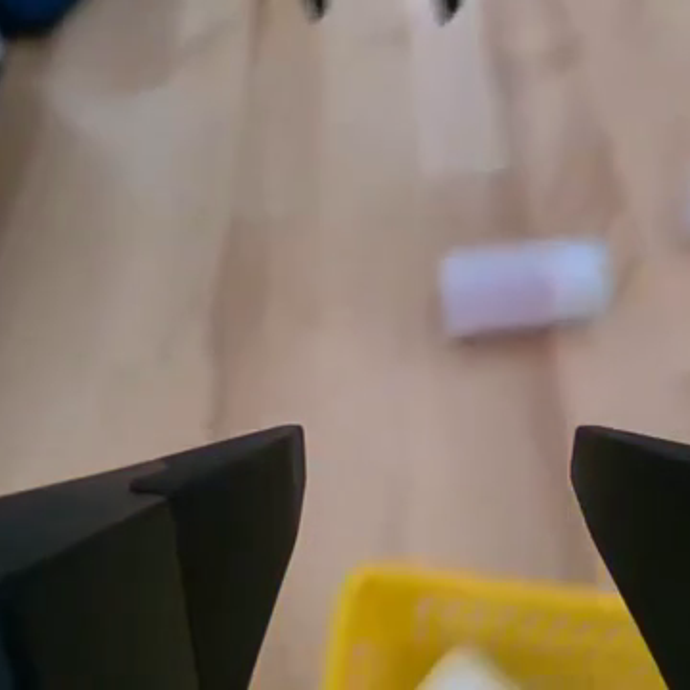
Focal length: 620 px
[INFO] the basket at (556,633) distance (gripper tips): 7.6 centimetres.
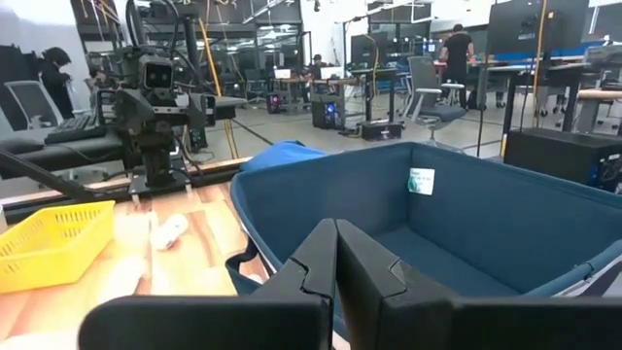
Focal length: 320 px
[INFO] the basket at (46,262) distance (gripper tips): 43.3 centimetres.
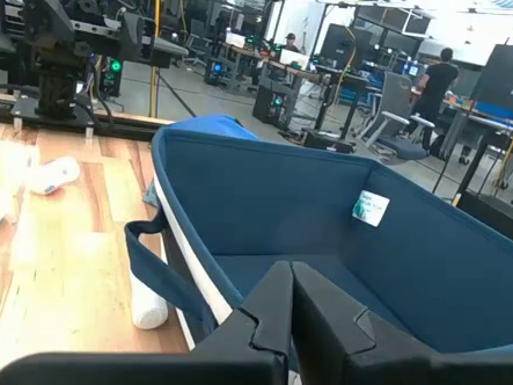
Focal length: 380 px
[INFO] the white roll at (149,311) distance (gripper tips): 21.5 centimetres.
